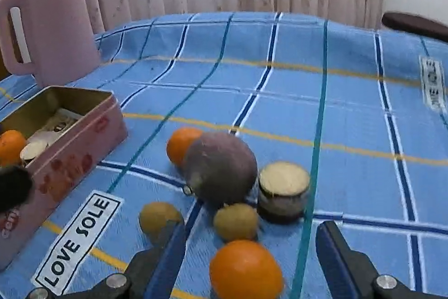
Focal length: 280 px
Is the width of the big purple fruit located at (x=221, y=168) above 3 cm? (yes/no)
yes

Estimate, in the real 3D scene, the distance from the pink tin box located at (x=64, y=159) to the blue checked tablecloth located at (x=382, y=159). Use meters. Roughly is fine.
0.27 m

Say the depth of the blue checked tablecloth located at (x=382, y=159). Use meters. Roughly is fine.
0.22 m

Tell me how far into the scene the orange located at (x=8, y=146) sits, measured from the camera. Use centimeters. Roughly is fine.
22 cm

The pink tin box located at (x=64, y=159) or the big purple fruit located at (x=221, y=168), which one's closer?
the big purple fruit

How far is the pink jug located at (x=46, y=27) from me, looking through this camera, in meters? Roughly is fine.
0.35 m

